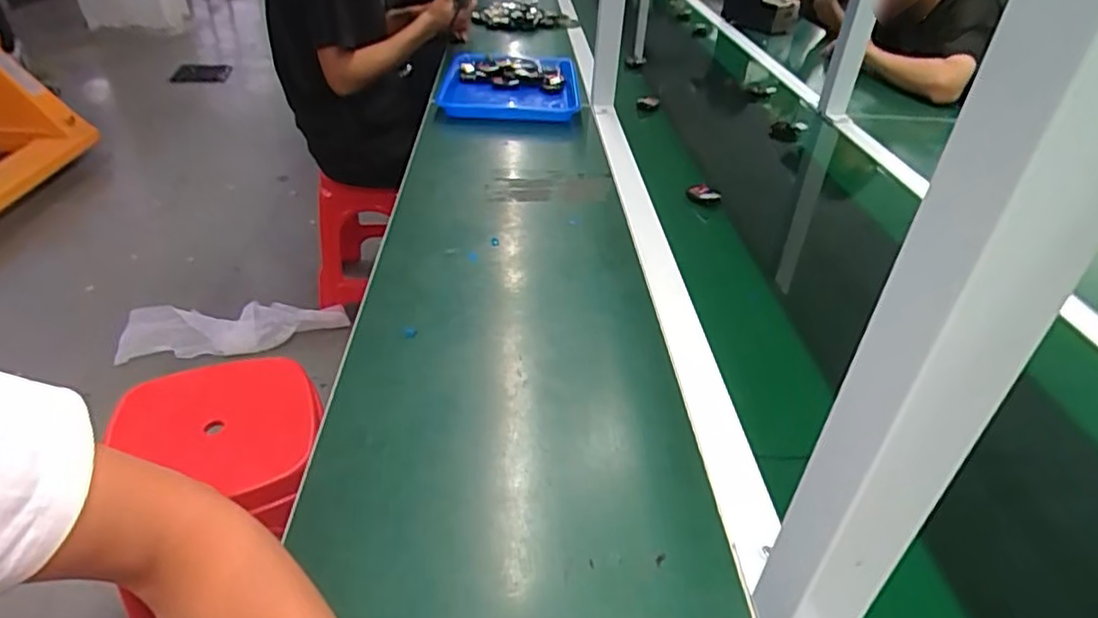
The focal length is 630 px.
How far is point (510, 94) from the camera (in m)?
1.13
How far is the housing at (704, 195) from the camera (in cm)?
85.9
